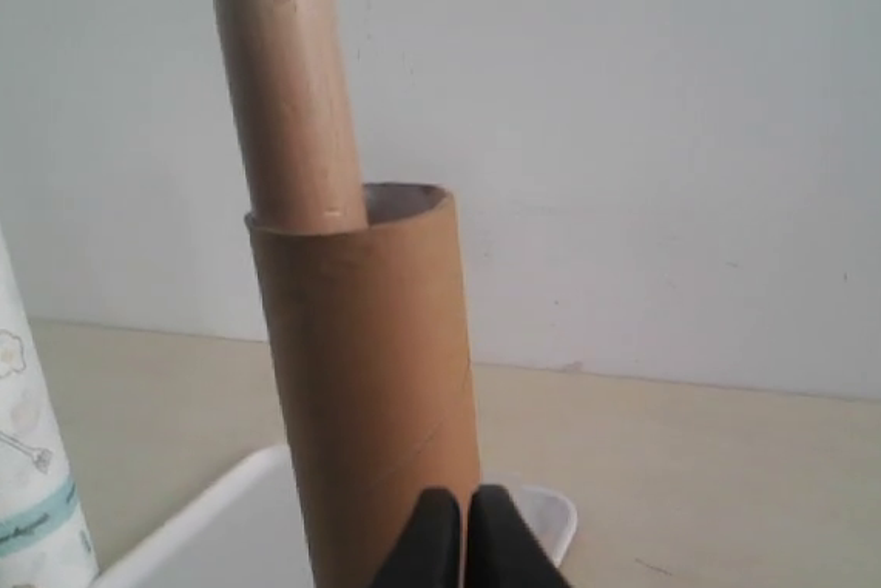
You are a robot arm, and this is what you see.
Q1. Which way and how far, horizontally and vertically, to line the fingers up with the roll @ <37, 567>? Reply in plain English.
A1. To center the roll @ <37, 567> on the tool axis, the gripper moves 239 mm to the left and 199 mm down.

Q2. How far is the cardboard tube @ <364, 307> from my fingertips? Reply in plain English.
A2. Measured at the fingertips, my distance to the cardboard tube @ <364, 307> is 63 mm.

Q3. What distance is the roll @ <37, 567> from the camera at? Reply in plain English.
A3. In this image, the depth of the roll @ <37, 567> is roughly 431 mm.

